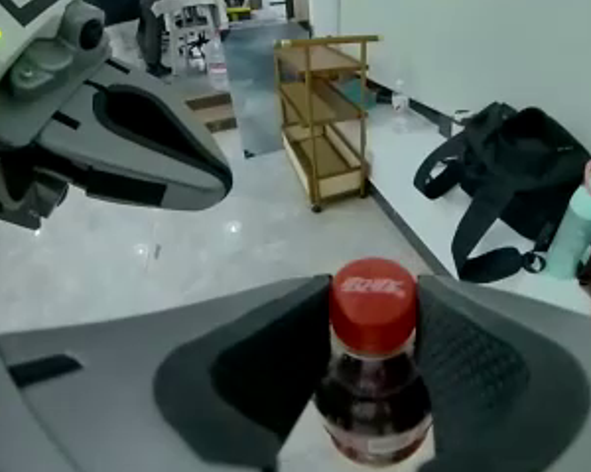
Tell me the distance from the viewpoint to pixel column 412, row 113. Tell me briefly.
Pixel column 412, row 113 lies at roughly 1.210 m from the camera.
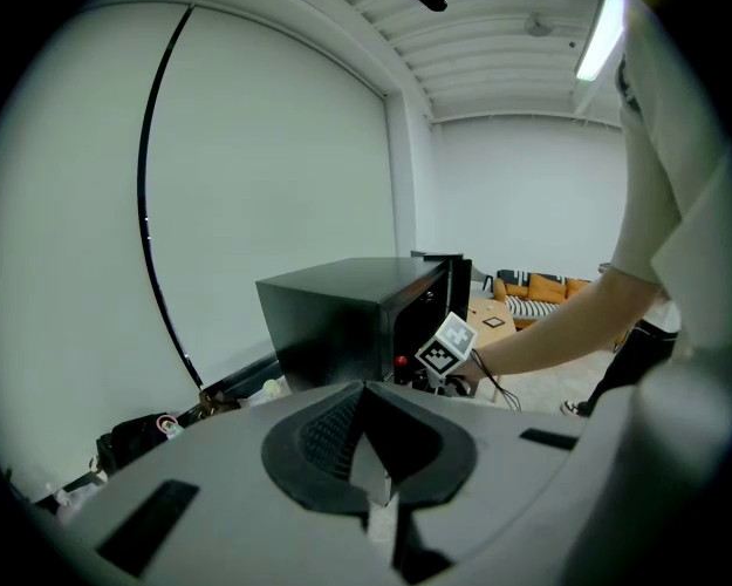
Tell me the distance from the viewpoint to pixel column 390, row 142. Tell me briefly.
Pixel column 390, row 142 lies at roughly 1.424 m from the camera.
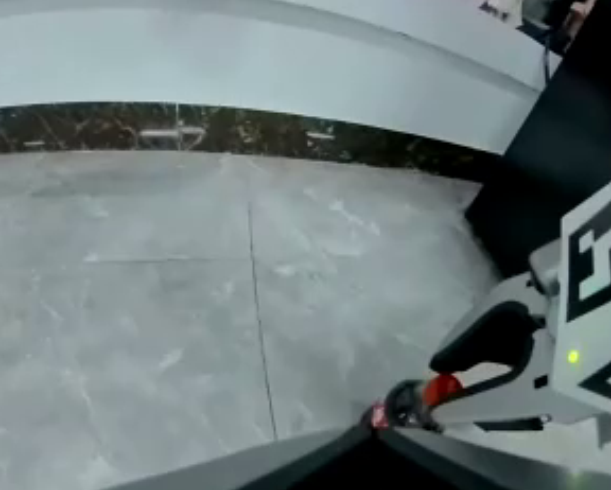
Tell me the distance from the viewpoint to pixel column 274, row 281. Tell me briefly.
Pixel column 274, row 281 lies at roughly 0.464 m from the camera.
